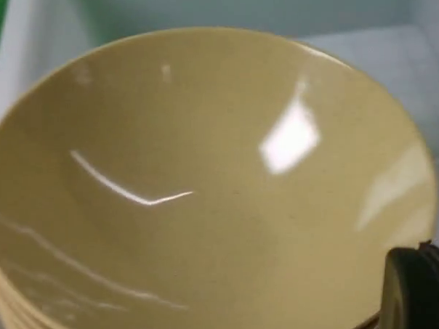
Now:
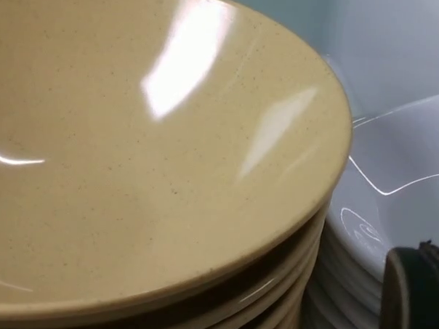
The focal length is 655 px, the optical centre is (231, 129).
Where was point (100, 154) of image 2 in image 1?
[225, 185]
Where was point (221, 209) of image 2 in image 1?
[328, 244]
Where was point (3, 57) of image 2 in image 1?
[145, 111]
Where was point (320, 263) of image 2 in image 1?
hidden
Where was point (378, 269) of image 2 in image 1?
out of view
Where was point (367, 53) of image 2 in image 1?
out of view
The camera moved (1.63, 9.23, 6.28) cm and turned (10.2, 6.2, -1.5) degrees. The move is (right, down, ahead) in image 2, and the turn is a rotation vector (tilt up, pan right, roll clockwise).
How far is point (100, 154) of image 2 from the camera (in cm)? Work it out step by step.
Match in image 1: (225, 185)
Lens distortion: small
With the camera's turn undone = (225, 185) rotated by (-10.2, -6.2, 1.5) degrees = (149, 305)
Parallax in y = 305 - 154 = 151 px
Pixels from centre = 305 - 129 = 176 px
Depth = (focal length · move down - pixels from centre · move ahead) / parallax = (655 · 9.23 - 176 · 6.28) / 151 = (6045.65 - 1105.28) / 151 = 4940.37 / 151 = 32.7 cm
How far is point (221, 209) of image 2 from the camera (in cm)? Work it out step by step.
Match in image 1: (328, 244)
Lens distortion: small
With the camera's turn undone = (328, 244) rotated by (-10.2, -6.2, 1.5) degrees = (255, 369)
Parallax in y = 369 - 209 = 160 px
Pixels from centre = 369 - 129 = 240 px
Depth = (focal length · move down - pixels from centre · move ahead) / parallax = (655 · 9.23 - 240 · 6.28) / 160 = (6045.65 - 1507.2) / 160 = 4538.45 / 160 = 28.4 cm
